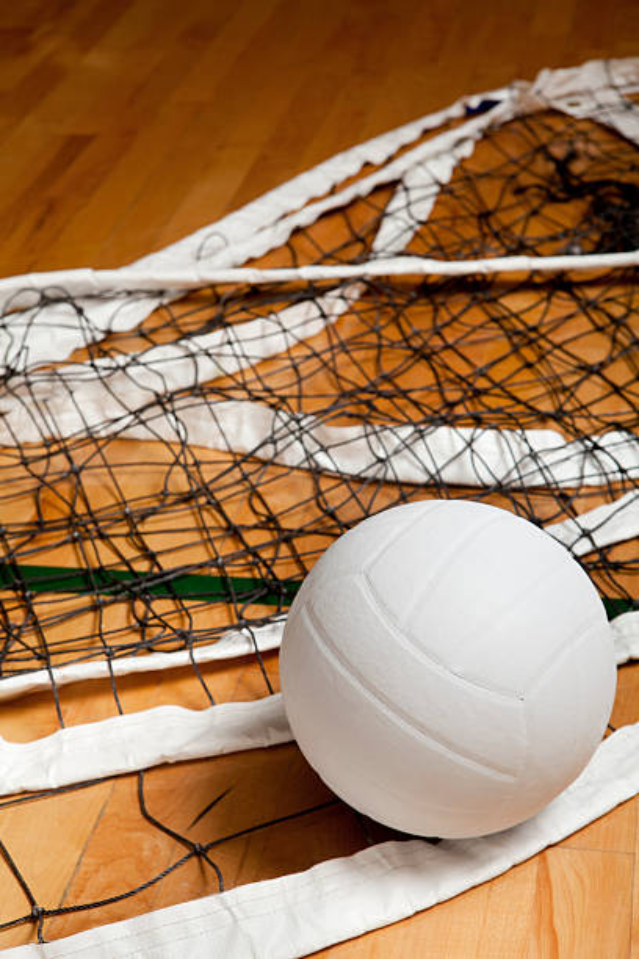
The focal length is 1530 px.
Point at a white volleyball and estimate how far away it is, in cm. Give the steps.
Pixel: (447, 669)
Endpoints: (375, 516), (522, 820)
Apparent size = sqrt((522 - 375)^2 + (820 - 516)^2) = 338 px
Actual size: about 21.0 cm
Distance = focal length * actual size / apparent size = 1530 * 21.0 / 338 = 95.1 cm
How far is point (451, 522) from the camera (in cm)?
99.2
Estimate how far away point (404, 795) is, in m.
0.950
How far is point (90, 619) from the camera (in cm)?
124.4
